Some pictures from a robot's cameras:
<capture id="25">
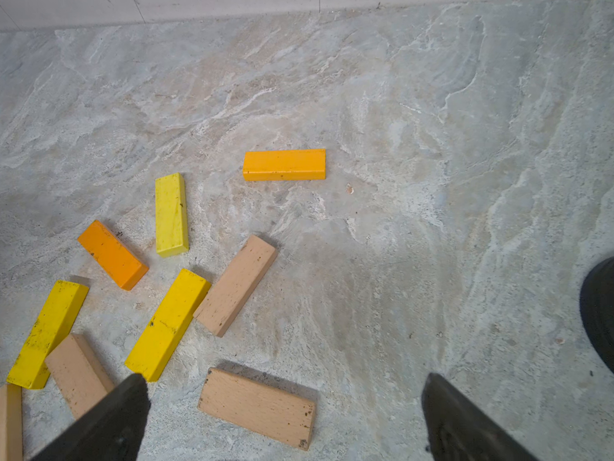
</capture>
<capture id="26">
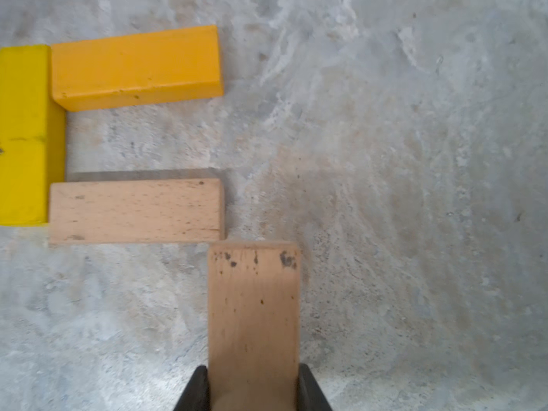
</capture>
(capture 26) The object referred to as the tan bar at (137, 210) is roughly 9 cm long.
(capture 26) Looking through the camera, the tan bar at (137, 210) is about 13 cm away.
